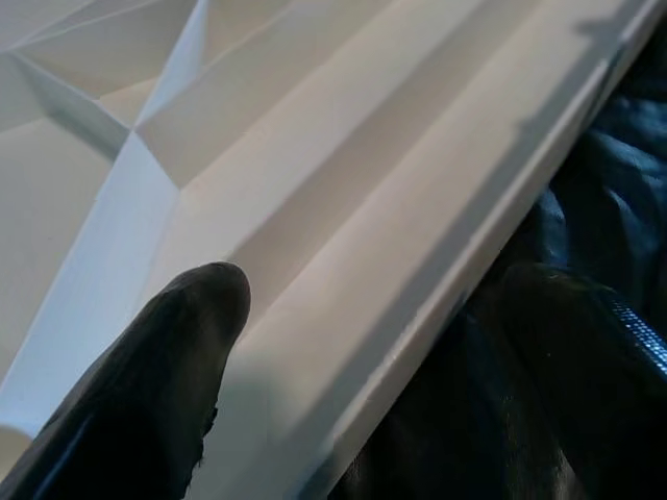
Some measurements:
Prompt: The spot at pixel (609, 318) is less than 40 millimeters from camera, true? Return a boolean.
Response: False

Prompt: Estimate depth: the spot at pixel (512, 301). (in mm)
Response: About 97 millimeters from the camera.

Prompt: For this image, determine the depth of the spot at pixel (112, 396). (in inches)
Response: Approximately 2.3 inches.

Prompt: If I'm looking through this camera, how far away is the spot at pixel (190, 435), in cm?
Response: Around 7.0 centimeters.

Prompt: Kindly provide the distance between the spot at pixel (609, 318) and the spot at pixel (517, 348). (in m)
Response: Approximately 0.028 meters.

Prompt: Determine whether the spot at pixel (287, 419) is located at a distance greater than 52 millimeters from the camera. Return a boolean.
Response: True

